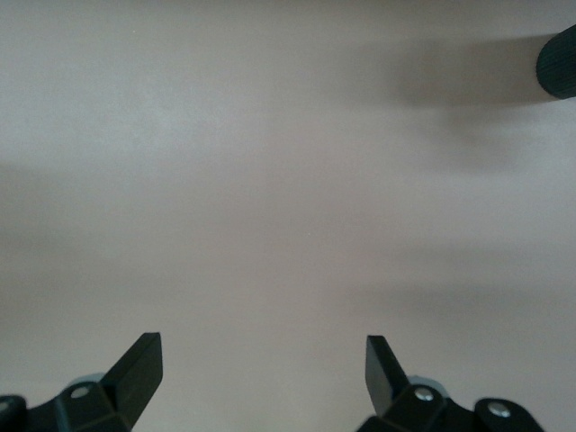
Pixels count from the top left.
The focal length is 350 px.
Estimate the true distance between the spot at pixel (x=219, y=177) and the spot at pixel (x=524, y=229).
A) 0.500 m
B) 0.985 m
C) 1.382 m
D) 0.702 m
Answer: A
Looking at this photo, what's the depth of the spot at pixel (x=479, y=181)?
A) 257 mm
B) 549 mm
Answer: B
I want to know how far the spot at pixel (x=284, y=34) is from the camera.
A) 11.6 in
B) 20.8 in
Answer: B
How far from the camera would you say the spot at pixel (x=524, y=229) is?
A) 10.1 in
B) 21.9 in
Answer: B
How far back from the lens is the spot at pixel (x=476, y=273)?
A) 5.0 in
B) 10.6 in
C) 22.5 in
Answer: C
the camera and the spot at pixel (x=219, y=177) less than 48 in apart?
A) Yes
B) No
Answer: A
